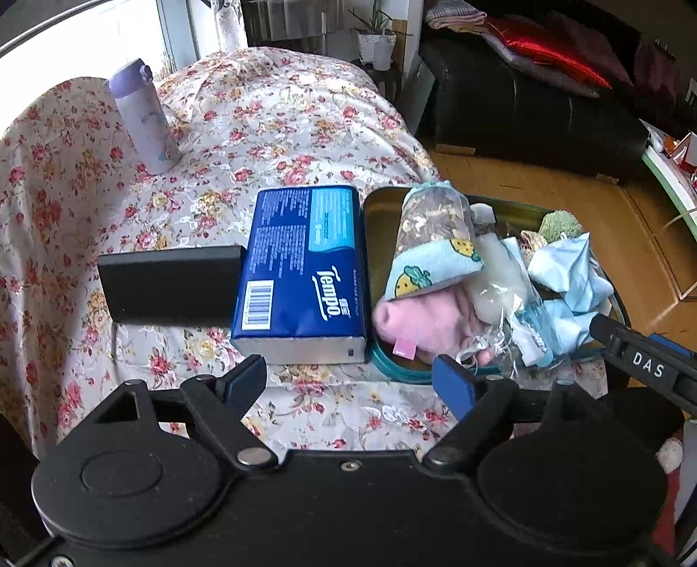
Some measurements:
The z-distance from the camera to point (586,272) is 0.249m.
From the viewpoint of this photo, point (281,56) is 0.635m away.
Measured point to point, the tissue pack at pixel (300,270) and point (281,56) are 0.686m apart.
